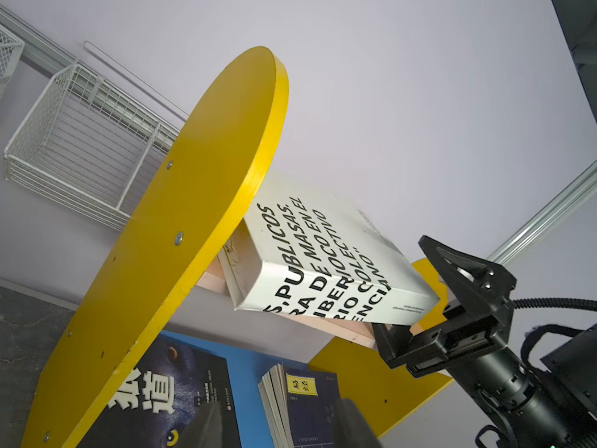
The large white book located at [325, 262] lies ahead of the gripper tips, along the gripper axis, by 0.13m.
Measured from the camera, the wolf-eye book located at [163, 402] is 0.38m away.
The side-to-side move that centers the gripper on the wolf-eye book located at [163, 402] is 0.13m left.
To line the gripper up with the large white book located at [325, 262], it needs to move 0.04m right.
